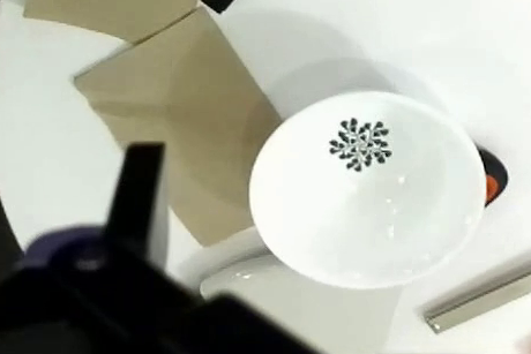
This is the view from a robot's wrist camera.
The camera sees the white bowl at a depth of 590 millimetres.
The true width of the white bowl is 148 millimetres.
